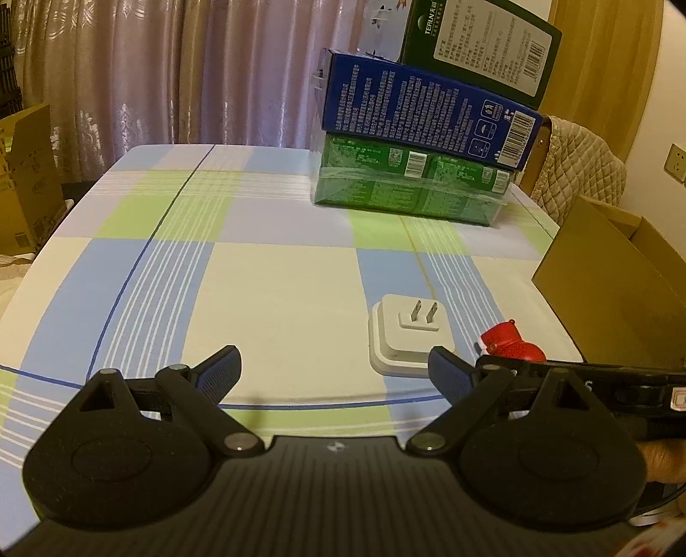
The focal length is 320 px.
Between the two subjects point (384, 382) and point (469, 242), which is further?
point (469, 242)

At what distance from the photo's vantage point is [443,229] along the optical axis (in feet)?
1.330

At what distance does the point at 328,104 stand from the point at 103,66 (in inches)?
51.62

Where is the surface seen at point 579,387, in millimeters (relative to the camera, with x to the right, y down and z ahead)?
(72, 34, 69)

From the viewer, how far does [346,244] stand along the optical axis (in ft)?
1.124

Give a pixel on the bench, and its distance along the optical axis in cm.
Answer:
(274,282), 28.0 cm

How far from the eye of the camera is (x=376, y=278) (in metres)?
0.307

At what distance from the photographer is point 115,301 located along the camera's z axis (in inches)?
8.92

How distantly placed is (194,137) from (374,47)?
1040mm

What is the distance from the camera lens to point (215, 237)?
1.028 ft

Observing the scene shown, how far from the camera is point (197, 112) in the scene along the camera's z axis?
3.591 feet

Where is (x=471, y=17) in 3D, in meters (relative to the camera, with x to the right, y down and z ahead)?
(0.147, -0.277, 0.241)

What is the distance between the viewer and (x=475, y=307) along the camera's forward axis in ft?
0.983

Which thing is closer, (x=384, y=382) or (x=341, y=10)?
(x=384, y=382)

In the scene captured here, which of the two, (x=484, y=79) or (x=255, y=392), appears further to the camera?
(x=484, y=79)

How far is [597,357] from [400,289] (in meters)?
0.232

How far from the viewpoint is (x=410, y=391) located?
0.218 metres

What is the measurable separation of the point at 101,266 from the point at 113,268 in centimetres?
1.6
